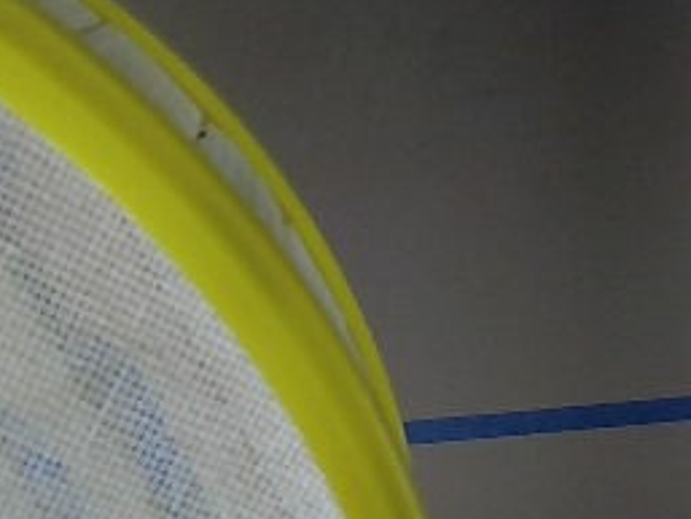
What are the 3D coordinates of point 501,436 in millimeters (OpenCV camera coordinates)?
(60, 68, 478)

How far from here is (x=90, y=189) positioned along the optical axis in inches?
5.58

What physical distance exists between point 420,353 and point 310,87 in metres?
0.108

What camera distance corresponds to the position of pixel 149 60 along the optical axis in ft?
0.413

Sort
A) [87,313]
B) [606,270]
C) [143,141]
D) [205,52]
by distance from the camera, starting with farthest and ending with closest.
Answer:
[606,270] → [205,52] → [87,313] → [143,141]

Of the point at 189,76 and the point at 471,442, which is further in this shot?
the point at 471,442

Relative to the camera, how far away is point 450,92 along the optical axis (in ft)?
1.439

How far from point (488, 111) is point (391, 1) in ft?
0.171

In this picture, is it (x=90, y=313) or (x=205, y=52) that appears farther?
(x=205, y=52)

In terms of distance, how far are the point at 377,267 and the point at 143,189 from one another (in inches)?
13.42

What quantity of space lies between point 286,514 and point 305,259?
36 millimetres

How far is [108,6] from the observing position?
130mm

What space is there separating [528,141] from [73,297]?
1.041 feet

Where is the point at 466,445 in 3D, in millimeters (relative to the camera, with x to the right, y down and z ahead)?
(47, 71, 478)

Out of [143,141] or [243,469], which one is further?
[243,469]

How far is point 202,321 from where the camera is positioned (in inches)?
5.66

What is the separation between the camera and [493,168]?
447mm

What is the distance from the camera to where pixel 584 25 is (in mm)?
434

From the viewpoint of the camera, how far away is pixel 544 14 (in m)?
0.432

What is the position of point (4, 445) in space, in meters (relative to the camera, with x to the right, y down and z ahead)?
(-0.043, 0.023, 0.155)

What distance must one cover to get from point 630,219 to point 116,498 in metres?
0.332

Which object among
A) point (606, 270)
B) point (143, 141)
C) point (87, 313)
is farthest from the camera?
point (606, 270)

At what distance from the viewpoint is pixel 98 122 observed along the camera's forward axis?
0.115 metres
